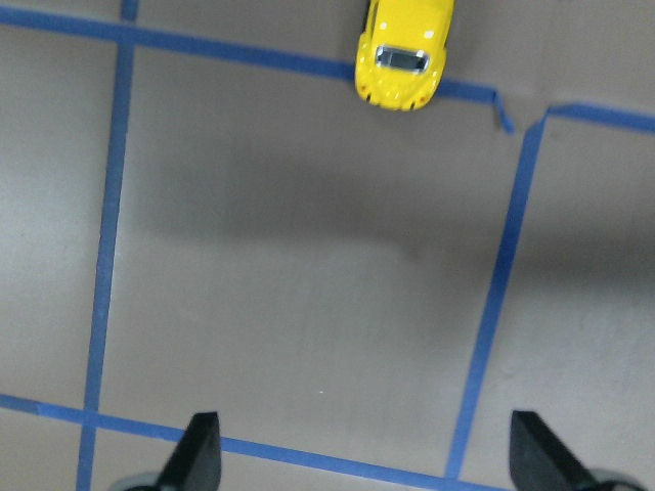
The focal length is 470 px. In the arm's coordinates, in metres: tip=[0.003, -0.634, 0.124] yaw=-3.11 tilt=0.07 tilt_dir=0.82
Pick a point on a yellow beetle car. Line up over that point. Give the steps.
Yellow beetle car: at (401, 53)
Spot straight below the gripper: (360, 305)
Offset right in the image ≈ 0.022 m
Offset up in the image ≈ 0.143 m
Image right, in the arm's axes = (cos(yaw), sin(yaw)) = (cos(-3.11), sin(-3.11)) = (-1.000, -0.032)
Image up, in the arm's axes = (-sin(yaw), cos(yaw)) = (0.032, -1.000)
Move = offset right * image right + offset up * image up = 0.022 * (-1.000, -0.032) + 0.143 * (0.032, -1.000) = (-0.017, -0.144) m
New position = tip + move = (0.003, -0.634) + (-0.017, -0.144) = (-0.014, -0.778) m
Length of the move = sqrt((-0.017)^2 + (-0.144)^2) = 0.145 m
Lined up already (within 0.02 m)? 0.145 >= 0.02, so no
